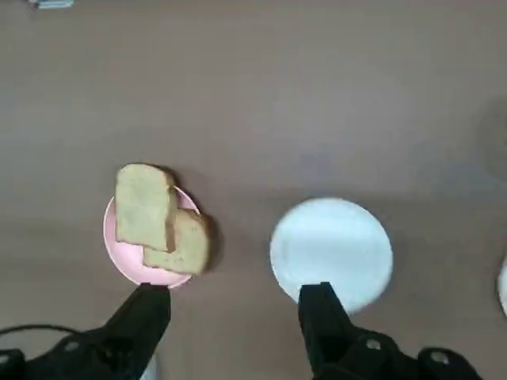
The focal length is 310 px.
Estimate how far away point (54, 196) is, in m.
0.606
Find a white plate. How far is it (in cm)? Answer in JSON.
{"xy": [328, 239], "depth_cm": 47.5}
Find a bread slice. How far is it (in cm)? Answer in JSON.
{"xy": [145, 194], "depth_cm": 50.8}
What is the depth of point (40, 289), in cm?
64.1
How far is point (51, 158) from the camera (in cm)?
59.7
